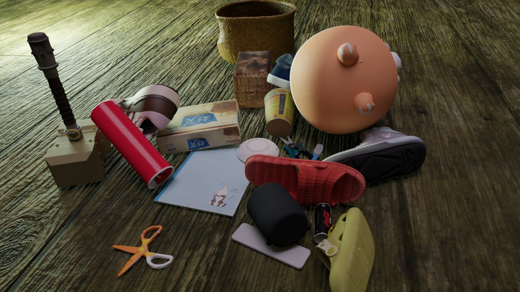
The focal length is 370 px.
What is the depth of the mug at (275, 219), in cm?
68.8
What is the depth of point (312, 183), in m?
0.715
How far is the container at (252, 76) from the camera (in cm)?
116.5
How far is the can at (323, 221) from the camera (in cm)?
70.4
